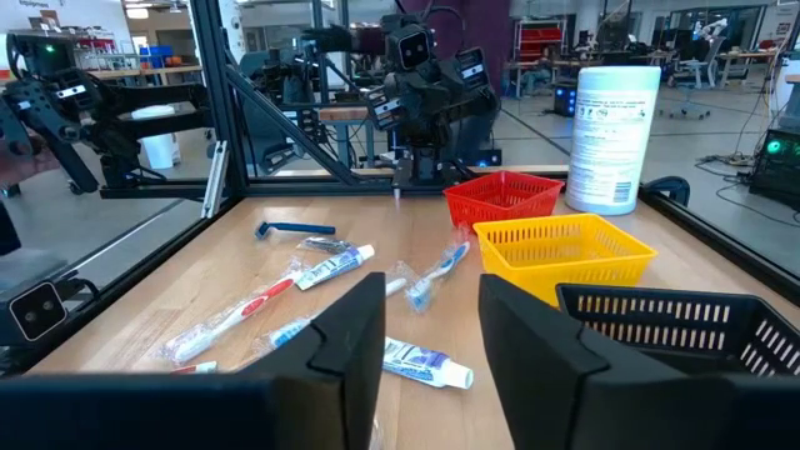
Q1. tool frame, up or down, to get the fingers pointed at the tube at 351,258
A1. down

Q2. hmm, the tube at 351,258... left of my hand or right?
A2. left

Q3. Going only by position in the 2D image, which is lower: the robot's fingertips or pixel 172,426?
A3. pixel 172,426

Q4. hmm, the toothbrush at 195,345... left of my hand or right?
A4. left

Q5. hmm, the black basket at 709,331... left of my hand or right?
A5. right

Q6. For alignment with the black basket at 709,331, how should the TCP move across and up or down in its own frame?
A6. right by 0.246 m and down by 0.144 m

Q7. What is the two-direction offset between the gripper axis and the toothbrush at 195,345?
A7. left by 0.192 m and down by 0.173 m

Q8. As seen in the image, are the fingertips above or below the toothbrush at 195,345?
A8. above

